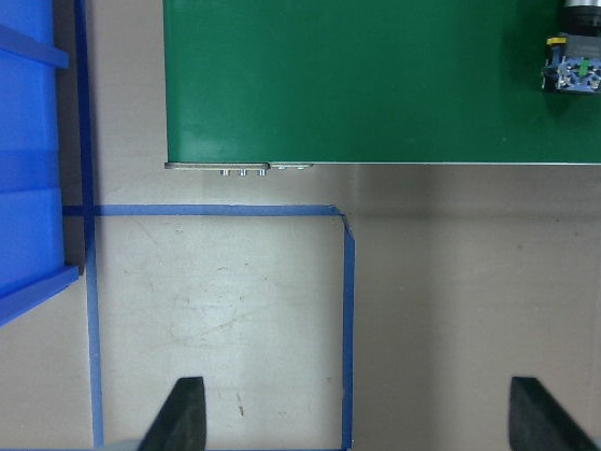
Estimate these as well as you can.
Query: In the gripper's frame of reference, is the red button at [581, 38] up or down from the jaws' axis, and how much? Tell me briefly.
Result: 0.158 m up in the wrist view.
Query: How far sideways must you move the gripper to be aligned with the red button at [581, 38]? Tell me briefly.
Result: Something like 0.175 m right.
Query: After going 0.1 m forward, am I still short of the red button at [581, 38]? Answer yes or no.
Result: yes
